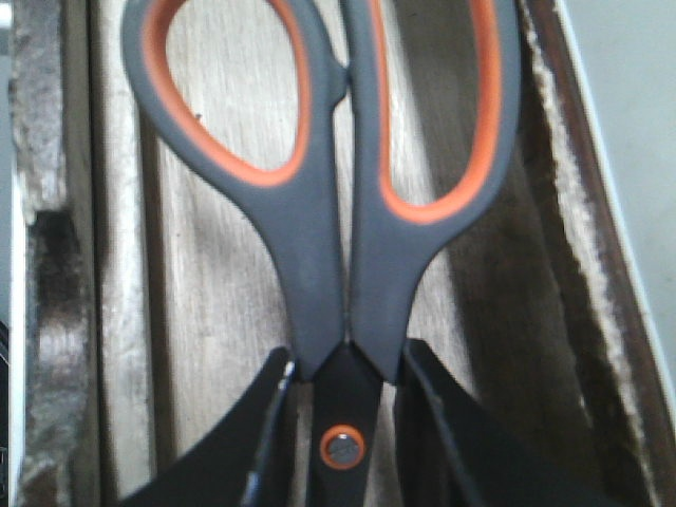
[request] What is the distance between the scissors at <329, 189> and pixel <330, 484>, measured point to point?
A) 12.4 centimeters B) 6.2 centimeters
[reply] B
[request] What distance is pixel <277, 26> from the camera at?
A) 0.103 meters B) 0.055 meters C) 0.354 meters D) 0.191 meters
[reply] D
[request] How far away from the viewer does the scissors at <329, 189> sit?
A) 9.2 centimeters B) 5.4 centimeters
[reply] A
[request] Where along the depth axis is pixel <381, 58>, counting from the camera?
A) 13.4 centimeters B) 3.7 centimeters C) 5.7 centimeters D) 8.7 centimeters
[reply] D
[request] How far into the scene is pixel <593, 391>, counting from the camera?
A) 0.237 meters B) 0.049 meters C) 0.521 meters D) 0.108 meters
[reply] D
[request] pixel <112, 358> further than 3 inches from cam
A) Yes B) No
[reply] A
